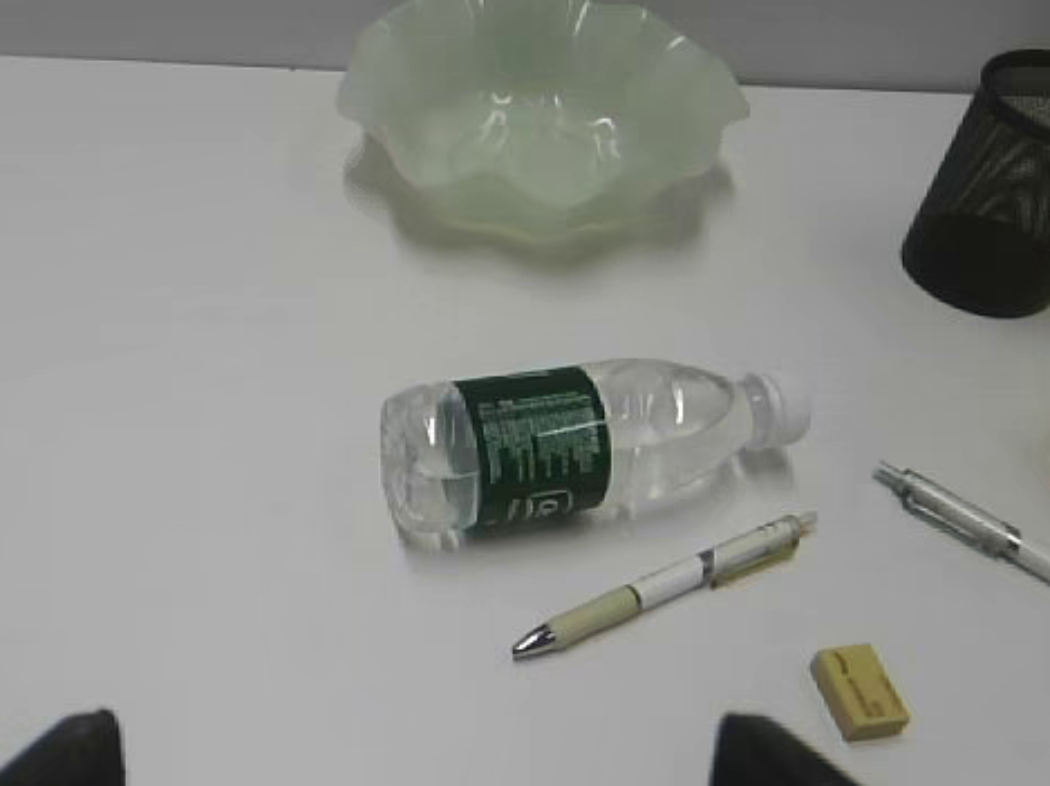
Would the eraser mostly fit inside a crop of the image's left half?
no
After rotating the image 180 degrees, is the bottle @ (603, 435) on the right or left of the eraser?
right
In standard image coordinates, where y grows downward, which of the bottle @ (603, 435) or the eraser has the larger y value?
the eraser
